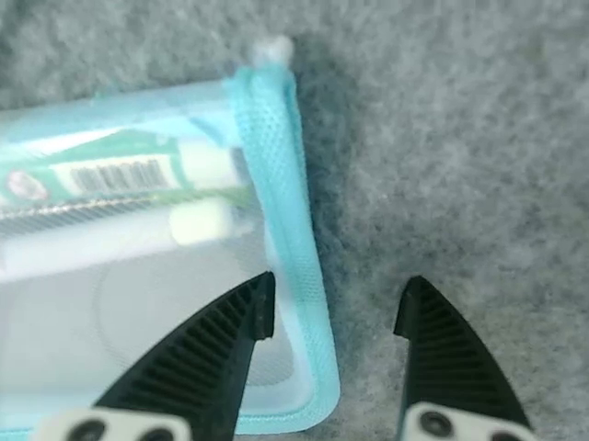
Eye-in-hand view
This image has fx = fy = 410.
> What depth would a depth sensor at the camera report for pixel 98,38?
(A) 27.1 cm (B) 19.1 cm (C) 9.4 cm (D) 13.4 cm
(C) 9.4 cm
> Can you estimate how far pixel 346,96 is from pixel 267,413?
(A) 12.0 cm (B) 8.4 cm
(A) 12.0 cm
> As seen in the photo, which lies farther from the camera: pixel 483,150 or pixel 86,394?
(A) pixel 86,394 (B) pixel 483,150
(A) pixel 86,394
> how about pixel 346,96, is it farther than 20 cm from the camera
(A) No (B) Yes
(A) No
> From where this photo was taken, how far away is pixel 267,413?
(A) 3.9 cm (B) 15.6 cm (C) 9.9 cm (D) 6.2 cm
(B) 15.6 cm
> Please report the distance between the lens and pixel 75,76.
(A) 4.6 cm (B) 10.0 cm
(B) 10.0 cm
